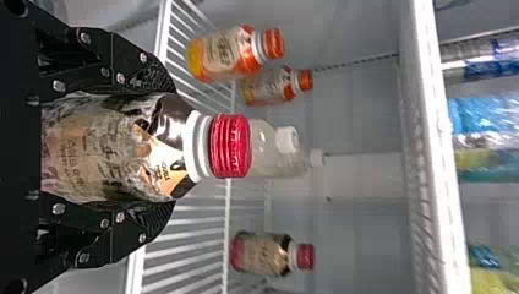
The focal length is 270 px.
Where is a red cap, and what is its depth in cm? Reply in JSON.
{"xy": [229, 137], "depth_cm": 15.4}
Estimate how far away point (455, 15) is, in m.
0.415
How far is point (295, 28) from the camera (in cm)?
45.4
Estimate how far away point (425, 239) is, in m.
0.317
